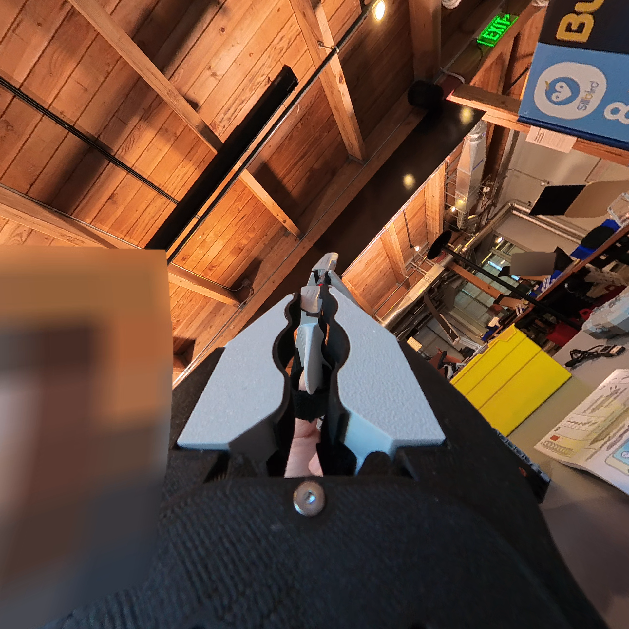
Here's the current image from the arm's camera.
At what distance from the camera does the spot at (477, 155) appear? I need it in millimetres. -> approx. 4043 millimetres
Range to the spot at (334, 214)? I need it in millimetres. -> approx. 3413 millimetres
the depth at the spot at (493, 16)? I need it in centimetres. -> approx. 310.7 centimetres
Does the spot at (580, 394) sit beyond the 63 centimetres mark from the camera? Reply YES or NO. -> NO
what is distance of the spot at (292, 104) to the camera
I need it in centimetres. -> approx. 218.8 centimetres
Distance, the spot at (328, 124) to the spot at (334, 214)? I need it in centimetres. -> approx. 97.1 centimetres
